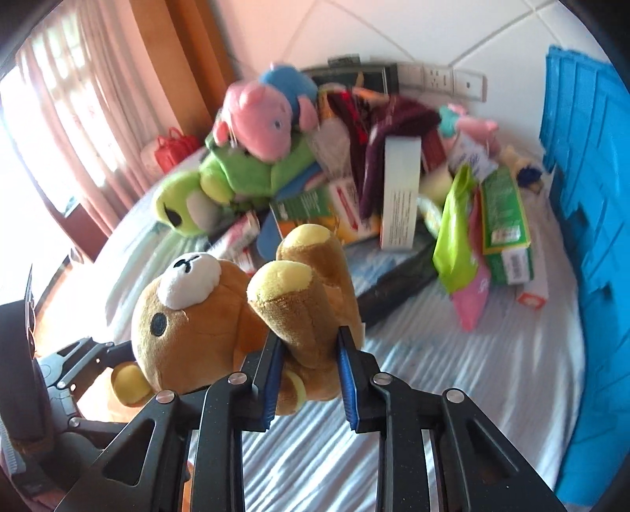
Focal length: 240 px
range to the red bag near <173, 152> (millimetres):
766
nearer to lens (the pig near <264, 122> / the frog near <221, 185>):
pig
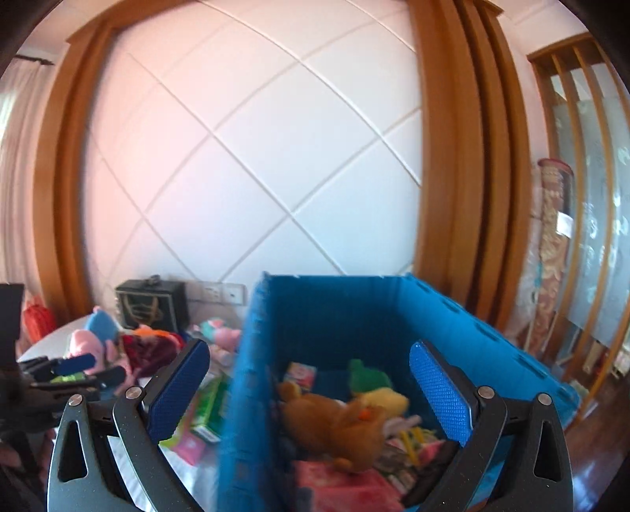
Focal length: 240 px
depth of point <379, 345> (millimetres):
652
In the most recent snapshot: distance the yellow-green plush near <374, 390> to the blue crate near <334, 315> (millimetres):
218
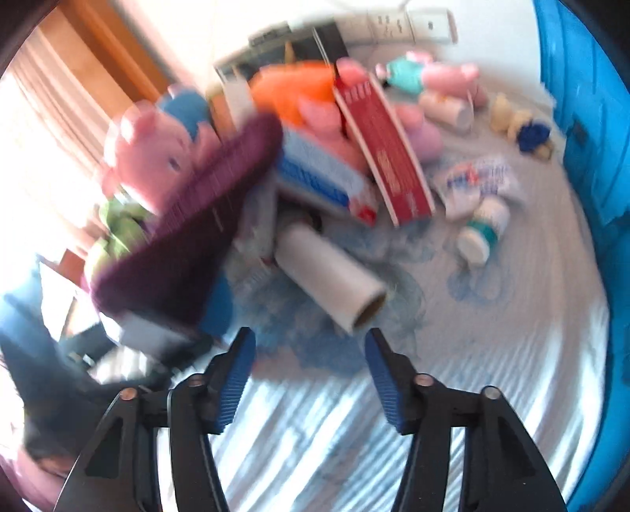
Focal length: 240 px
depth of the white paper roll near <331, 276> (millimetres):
168
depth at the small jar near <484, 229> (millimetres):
157
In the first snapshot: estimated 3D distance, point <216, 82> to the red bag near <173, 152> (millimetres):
320
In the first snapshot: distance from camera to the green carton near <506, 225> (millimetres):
178
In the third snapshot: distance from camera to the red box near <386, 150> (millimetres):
180
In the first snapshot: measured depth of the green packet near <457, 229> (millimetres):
170
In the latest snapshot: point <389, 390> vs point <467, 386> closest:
point <389, 390>
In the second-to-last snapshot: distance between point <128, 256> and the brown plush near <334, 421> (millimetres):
963
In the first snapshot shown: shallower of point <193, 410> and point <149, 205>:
point <193, 410>
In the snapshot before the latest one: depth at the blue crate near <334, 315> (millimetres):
615
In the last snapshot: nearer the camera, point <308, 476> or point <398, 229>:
point <308, 476>
